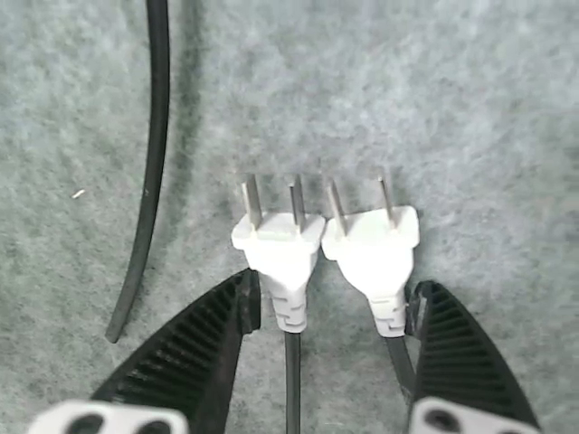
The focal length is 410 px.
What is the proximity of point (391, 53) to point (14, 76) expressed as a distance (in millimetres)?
102

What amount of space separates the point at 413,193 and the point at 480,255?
0.026 meters

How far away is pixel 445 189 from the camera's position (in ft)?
0.348

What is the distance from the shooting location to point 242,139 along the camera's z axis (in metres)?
0.110

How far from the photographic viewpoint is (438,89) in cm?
9.7

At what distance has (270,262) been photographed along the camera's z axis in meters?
0.107

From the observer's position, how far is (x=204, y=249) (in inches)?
4.99

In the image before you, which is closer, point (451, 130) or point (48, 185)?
point (451, 130)

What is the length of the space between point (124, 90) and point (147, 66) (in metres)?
0.010

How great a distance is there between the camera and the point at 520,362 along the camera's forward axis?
0.410 ft

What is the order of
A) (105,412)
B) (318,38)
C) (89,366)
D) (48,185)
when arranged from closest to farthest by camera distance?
1. (105,412)
2. (318,38)
3. (48,185)
4. (89,366)

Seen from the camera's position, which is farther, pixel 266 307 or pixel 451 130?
pixel 266 307

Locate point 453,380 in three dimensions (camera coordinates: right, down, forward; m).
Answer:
(0.032, 0.033, 0.084)

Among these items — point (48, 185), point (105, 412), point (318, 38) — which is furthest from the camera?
point (48, 185)

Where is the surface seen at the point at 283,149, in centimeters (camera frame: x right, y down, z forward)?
(-0.4, -1.8, 10.9)

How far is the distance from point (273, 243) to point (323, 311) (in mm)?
37

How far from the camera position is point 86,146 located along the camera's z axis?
11.9cm

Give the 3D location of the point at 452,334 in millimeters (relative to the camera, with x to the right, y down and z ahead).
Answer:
(36, 27, 96)

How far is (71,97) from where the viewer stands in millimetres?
113

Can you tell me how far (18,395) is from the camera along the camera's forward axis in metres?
0.173

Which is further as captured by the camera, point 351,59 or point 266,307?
point 266,307

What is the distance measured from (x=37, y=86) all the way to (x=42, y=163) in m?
0.023

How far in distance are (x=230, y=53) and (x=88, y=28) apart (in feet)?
0.124
